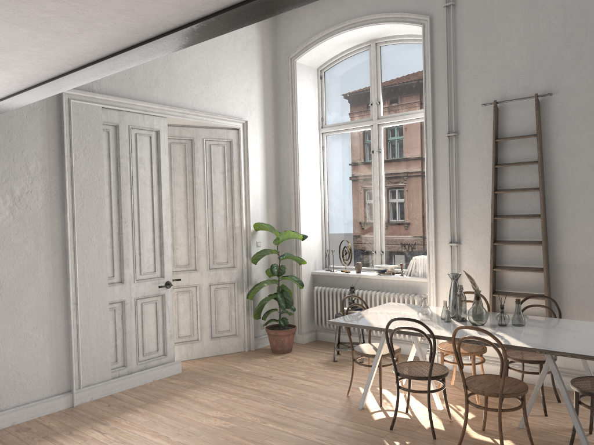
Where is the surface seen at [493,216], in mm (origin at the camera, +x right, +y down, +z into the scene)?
(1958, -99, 5114)

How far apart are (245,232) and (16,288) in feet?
9.11

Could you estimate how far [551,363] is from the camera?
11.5ft

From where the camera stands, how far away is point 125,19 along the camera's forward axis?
1.94 meters

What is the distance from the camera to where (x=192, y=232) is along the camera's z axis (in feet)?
20.4

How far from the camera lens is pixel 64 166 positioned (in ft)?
15.4

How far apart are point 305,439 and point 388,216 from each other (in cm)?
335

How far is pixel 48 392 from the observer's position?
15.1 feet

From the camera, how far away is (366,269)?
6751 millimetres

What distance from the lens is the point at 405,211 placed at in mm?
6387

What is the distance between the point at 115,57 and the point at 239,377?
3.93m

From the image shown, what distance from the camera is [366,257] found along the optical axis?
6.77m

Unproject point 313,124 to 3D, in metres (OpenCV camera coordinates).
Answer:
(0.23, -1.40, 7.04)

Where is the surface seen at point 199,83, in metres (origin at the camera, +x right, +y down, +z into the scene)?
(-1.13, -1.66, 5.96)

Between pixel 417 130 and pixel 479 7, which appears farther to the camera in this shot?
pixel 417 130

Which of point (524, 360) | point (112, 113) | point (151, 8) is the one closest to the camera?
point (151, 8)

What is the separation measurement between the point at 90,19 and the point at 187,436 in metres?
3.20

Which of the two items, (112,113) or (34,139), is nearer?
(34,139)

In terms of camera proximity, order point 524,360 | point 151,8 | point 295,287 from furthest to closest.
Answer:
point 295,287 > point 524,360 > point 151,8

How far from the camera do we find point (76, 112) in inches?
190

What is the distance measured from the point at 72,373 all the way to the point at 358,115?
451cm

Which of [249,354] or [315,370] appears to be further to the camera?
[249,354]

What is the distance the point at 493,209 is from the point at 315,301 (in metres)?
2.67
